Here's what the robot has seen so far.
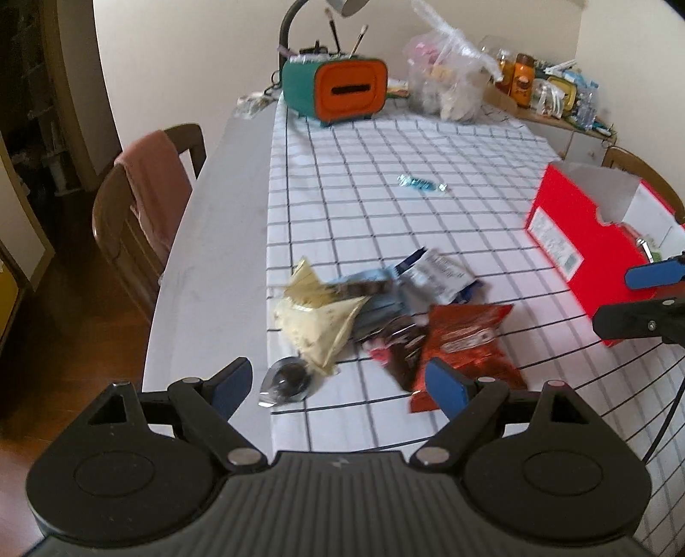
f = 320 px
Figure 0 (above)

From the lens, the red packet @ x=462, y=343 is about 0.218m away.
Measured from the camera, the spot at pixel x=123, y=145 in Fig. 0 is 0.888m away.
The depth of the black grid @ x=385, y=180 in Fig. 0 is 0.458m.
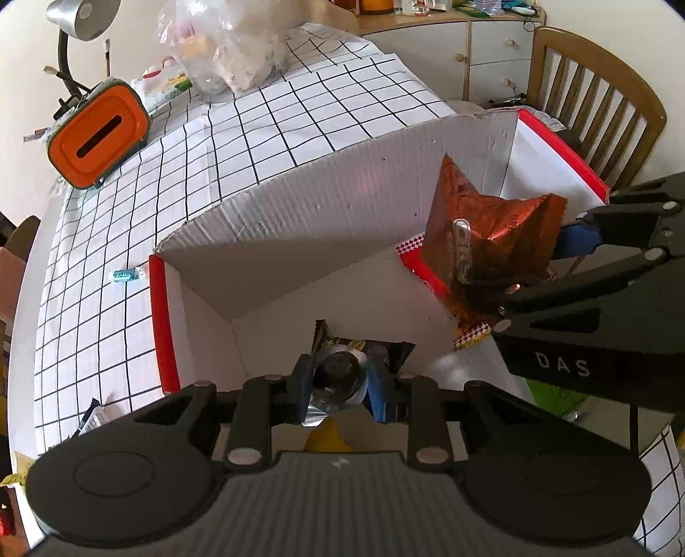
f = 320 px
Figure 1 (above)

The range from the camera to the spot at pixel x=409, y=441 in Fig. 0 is 0.213m.
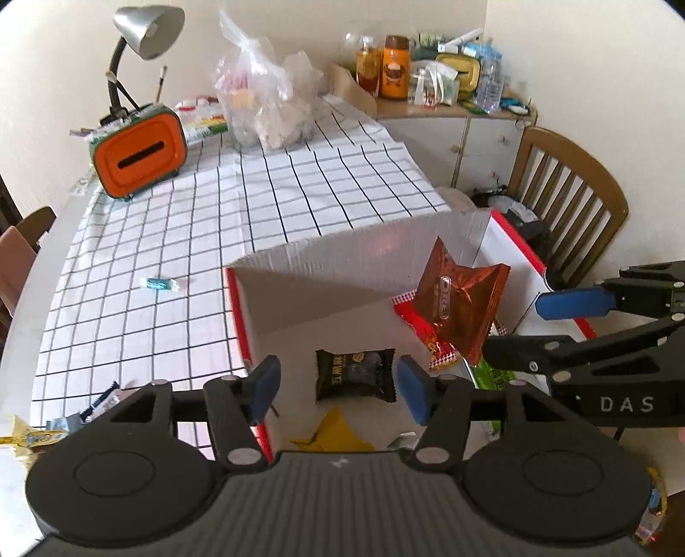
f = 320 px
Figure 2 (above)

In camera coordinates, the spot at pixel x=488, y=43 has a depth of 0.834m.
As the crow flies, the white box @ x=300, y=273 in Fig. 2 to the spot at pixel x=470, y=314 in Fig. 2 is 0.155m.
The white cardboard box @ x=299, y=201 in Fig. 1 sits 0.197m from the camera.
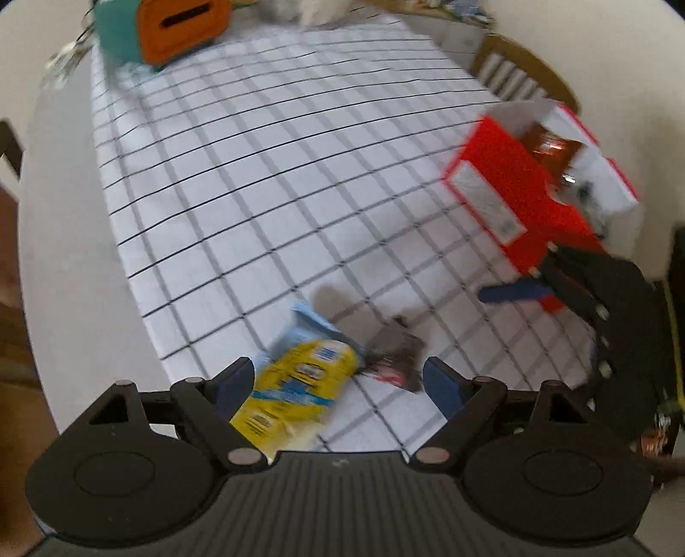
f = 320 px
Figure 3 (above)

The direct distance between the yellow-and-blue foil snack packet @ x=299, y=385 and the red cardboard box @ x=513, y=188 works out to 0.269m.
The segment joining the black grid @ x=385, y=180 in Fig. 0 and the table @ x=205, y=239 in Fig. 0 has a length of 0.270m.
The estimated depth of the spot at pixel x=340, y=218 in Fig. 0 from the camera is 0.390m.
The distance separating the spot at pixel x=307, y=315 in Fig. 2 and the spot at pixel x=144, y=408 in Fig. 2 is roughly 0.258m.
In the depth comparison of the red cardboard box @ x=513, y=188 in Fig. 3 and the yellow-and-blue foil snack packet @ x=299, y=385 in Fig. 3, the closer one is the yellow-and-blue foil snack packet.
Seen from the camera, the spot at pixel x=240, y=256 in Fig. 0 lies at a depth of 0.343m.
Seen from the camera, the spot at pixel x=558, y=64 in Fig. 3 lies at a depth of 0.696m.
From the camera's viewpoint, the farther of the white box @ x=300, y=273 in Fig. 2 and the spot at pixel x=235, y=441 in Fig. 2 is the white box @ x=300, y=273 in Fig. 2.
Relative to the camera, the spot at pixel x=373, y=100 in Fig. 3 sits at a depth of 0.393m.
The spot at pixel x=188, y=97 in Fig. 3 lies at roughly 0.326m from the camera.
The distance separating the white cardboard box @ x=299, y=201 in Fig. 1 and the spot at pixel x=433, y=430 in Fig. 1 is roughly 0.163m.
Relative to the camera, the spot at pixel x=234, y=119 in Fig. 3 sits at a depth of 0.322m.
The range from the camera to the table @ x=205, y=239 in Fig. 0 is 0.364m.
